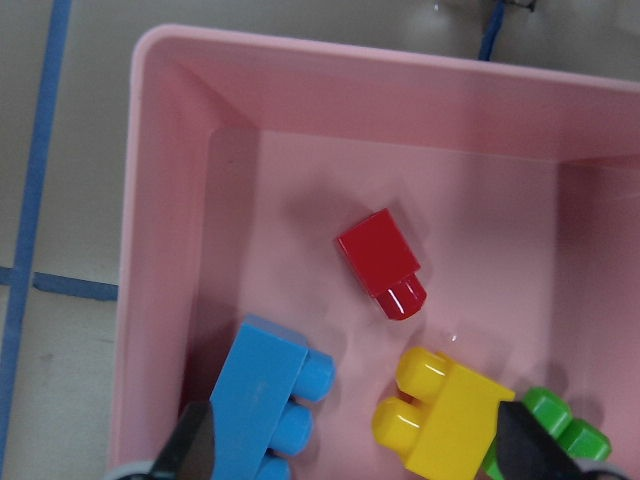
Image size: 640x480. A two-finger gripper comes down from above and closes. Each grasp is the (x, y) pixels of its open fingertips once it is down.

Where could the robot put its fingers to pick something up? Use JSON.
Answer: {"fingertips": [[344, 290], [421, 242]]}

